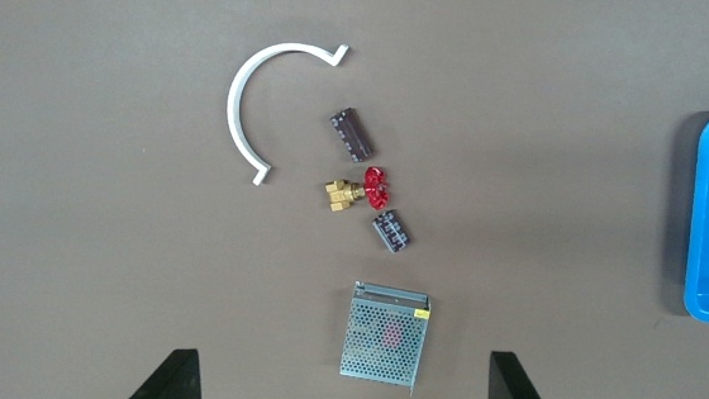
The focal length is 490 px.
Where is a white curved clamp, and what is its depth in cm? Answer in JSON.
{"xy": [234, 98], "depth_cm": 58.5}
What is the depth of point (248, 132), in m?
0.614
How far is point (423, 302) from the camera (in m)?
0.634
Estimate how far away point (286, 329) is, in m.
0.668
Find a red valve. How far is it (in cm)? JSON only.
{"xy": [375, 186], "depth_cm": 57.8}
